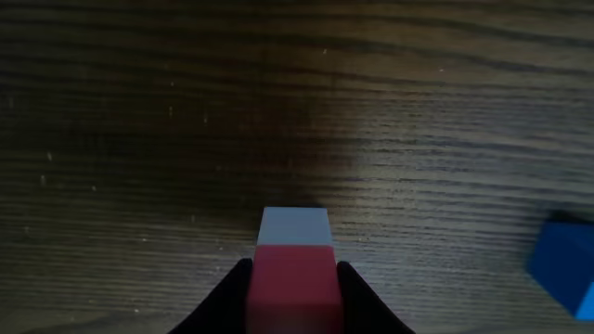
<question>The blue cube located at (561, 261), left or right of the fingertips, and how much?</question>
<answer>Just about 10 centimeters to the right.</answer>
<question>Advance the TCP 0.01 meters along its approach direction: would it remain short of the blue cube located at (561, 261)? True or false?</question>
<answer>True</answer>
